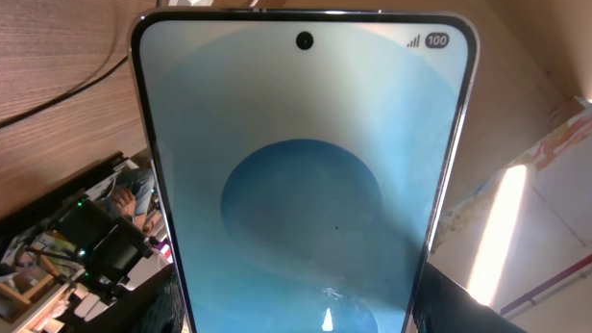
the phone at (301,167) or the spot at (514,59) in front:
the phone at (301,167)
depth of the spot at (413,137):
6.9 cm
the spot at (38,178) z distance from camera:
38.6 cm
3D distance between the phone at (301,167) and the spot at (514,59):
96.2 cm
the spot at (333,291) distance to camera:
8.9 cm
the spot at (500,240)–the spot at (333,291) distance:
267.7 cm
lens-to-spot at (500,240) distance:
225.0 cm
depth at the spot at (384,249):
8.3 cm
